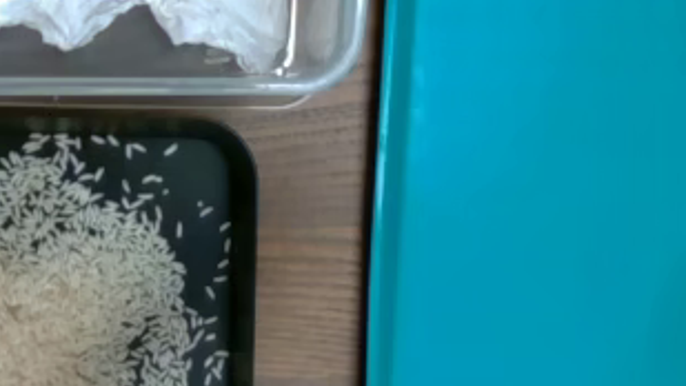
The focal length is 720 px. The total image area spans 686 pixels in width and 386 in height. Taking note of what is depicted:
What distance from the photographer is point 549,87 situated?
0.34m

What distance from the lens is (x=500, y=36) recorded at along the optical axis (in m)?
0.34

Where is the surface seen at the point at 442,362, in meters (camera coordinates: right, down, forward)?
(0.048, 0.083, 0.351)

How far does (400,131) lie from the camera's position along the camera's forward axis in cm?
33.4

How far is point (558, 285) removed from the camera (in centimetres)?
35.7

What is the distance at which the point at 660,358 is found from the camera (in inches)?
14.56

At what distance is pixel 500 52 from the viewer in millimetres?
340

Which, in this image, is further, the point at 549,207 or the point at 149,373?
the point at 549,207

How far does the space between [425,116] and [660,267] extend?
14.1cm

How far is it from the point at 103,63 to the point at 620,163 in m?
0.24

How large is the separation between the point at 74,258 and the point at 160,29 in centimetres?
10.8

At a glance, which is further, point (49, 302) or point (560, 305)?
point (560, 305)

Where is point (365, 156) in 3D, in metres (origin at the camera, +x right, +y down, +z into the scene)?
(0.010, -0.017, 0.336)

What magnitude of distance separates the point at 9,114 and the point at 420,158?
183 mm

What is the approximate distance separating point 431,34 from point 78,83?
0.515 feet

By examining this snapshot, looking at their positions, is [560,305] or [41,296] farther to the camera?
[560,305]

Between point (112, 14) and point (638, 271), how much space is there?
273mm

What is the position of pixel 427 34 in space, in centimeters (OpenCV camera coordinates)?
(3.8, -7.1, 33.3)

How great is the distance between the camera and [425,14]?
0.33 meters

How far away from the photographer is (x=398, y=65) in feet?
1.08

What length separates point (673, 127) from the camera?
0.36 m
